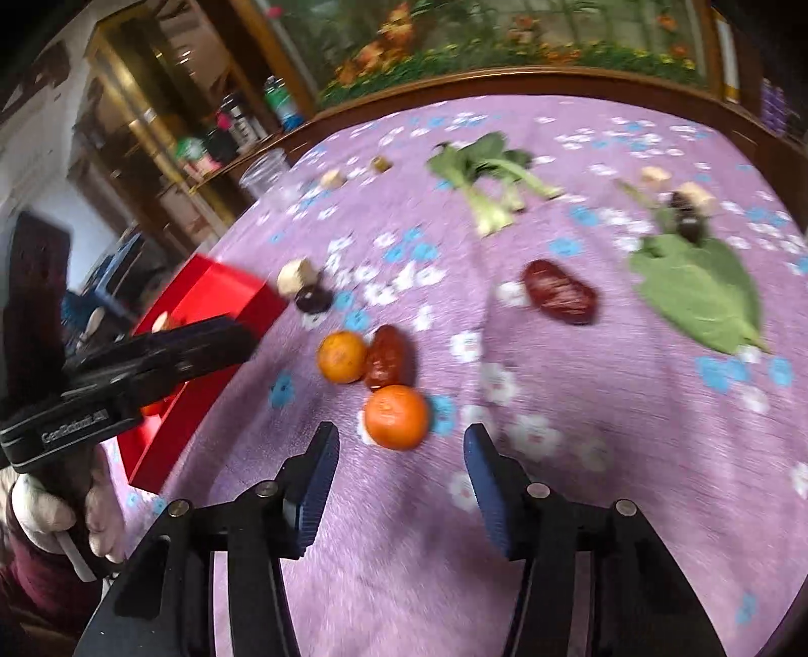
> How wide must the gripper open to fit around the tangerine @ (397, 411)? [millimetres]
About 33 mm, judging by the image.
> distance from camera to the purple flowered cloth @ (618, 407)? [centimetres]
Maybe 13.0 cm.
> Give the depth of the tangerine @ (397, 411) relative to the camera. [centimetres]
Approximately 15.0 cm.
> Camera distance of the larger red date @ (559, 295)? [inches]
Looks like 6.1 in.
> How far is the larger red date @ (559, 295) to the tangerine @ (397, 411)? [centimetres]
I'd say 10.8 cm.
